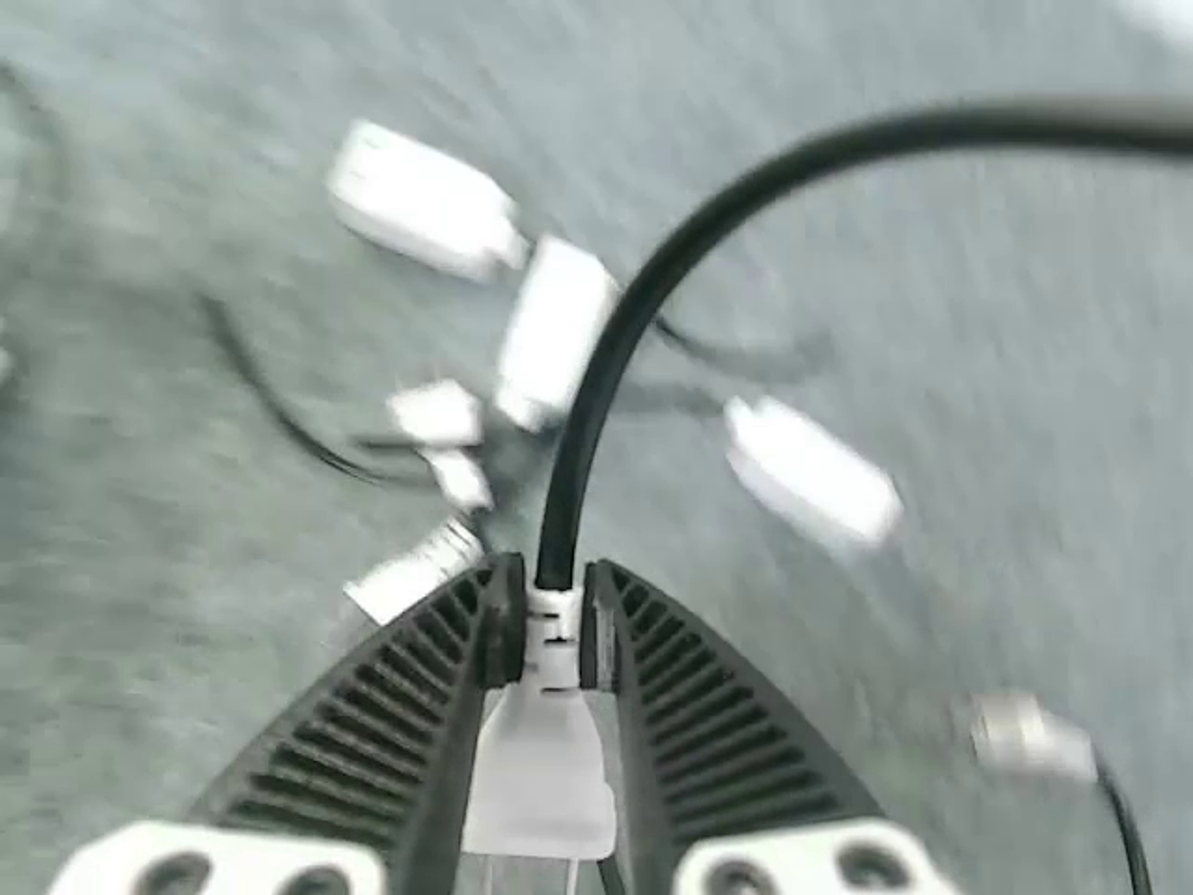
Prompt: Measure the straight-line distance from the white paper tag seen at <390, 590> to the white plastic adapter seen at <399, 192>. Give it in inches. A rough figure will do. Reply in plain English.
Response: Straight-line distance, the white paper tag seen at <390, 590> to the white plastic adapter seen at <399, 192>: 5in.

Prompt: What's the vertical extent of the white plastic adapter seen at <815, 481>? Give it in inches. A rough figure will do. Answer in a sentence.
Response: The white plastic adapter seen at <815, 481> rises 1in from the table.

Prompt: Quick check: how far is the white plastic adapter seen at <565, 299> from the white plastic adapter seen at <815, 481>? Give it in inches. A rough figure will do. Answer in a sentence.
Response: The white plastic adapter seen at <815, 481> lies at a distance from the white plastic adapter seen at <565, 299> of about 4in.

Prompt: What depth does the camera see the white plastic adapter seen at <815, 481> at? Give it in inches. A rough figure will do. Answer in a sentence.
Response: The white plastic adapter seen at <815, 481> appears at a camera distance of 11in.

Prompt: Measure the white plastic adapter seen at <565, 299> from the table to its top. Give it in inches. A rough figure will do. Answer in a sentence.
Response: In this pose, the height of the white plastic adapter seen at <565, 299> is 1in.

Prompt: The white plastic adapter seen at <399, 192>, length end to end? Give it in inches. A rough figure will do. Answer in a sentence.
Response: A ruler laid along the white plastic adapter seen at <399, 192> would read about 3in.

